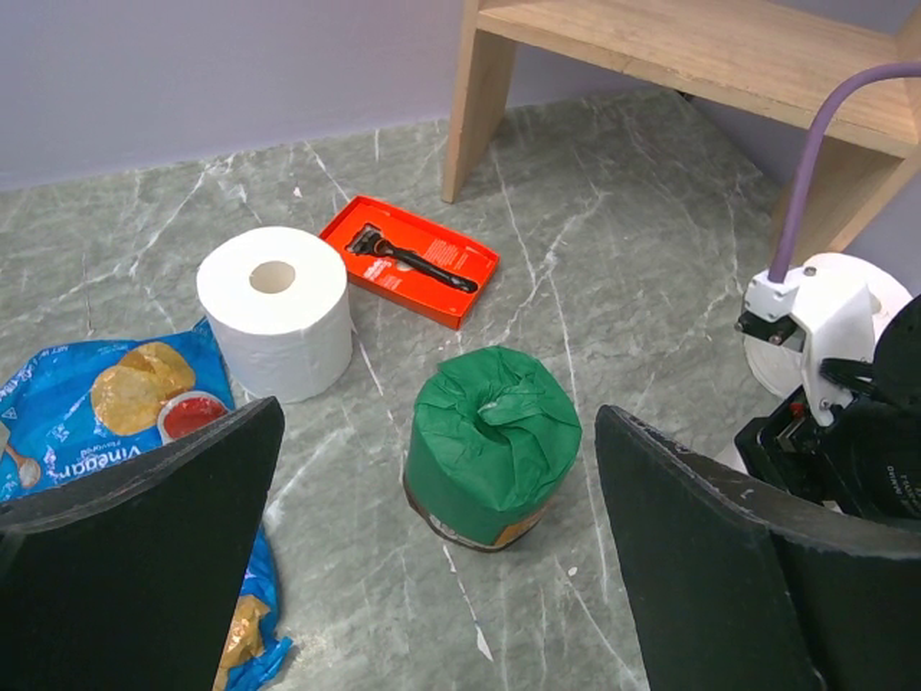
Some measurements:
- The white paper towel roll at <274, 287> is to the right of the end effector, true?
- no
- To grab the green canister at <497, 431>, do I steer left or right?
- right
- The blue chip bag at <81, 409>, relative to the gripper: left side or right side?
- left
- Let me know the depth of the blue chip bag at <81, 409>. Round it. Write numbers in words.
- forty-one centimetres
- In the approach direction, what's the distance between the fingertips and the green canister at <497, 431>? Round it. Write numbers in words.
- eleven centimetres
